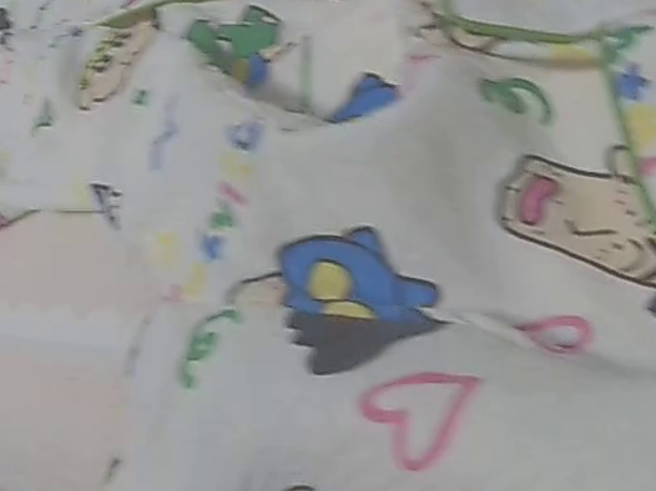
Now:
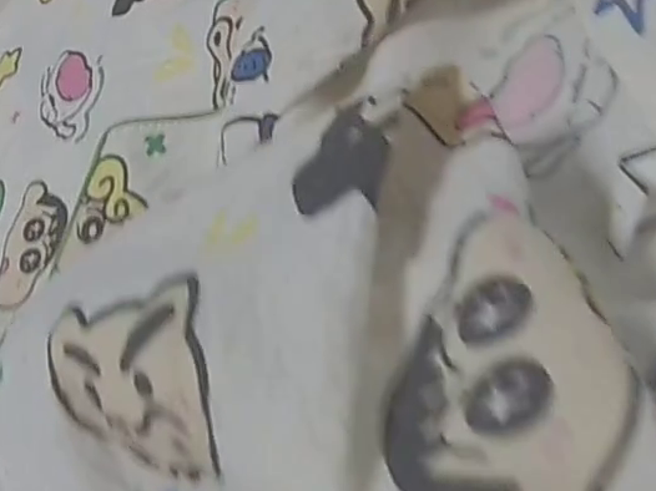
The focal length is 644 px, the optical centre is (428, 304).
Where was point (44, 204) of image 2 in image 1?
out of view
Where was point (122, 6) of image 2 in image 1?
out of view
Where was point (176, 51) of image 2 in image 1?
out of view
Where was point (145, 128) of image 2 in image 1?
out of view
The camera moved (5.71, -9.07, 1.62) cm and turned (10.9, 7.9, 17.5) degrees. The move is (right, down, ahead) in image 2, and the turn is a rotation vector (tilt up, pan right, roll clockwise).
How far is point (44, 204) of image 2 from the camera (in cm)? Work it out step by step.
Match in image 1: out of view, so can't triangulate
Estimated depth ≈ 23.6 cm
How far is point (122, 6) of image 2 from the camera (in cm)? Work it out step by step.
Match in image 1: out of view, so can't triangulate
Estimated depth ≈ 24.7 cm
